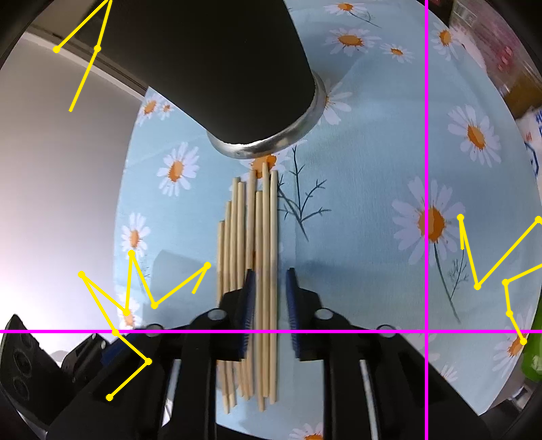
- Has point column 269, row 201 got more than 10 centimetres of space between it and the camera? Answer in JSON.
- {"result": true}
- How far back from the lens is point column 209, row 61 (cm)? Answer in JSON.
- {"result_cm": 7.5}
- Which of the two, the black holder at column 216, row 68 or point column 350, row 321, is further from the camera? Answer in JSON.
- {"result": "point column 350, row 321"}
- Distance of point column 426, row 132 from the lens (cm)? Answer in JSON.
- {"result_cm": 11.6}
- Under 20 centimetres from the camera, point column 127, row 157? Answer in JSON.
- {"result": false}
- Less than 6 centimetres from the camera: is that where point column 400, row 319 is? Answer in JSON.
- {"result": false}
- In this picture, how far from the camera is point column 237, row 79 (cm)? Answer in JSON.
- {"result_cm": 9.2}
